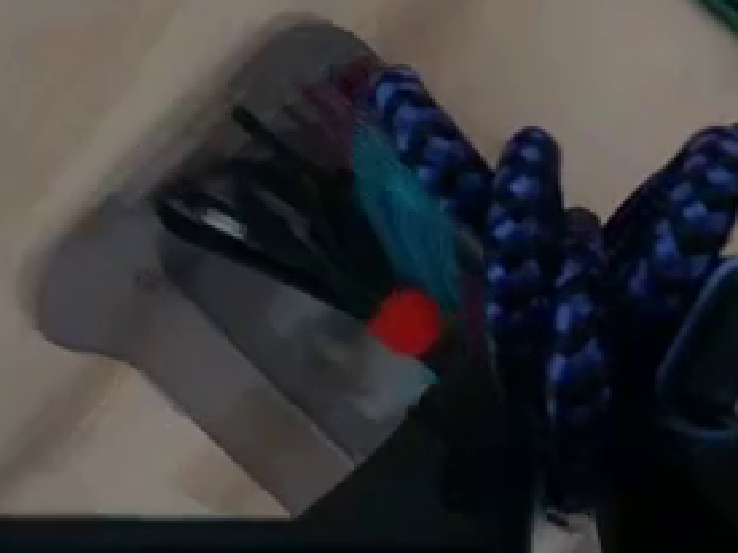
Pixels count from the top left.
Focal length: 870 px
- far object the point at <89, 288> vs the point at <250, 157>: The point at <89, 288>
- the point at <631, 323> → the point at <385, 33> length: 27.5 cm
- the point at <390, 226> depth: 29.7 cm
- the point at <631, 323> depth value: 7.9 cm
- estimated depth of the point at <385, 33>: 33.5 cm
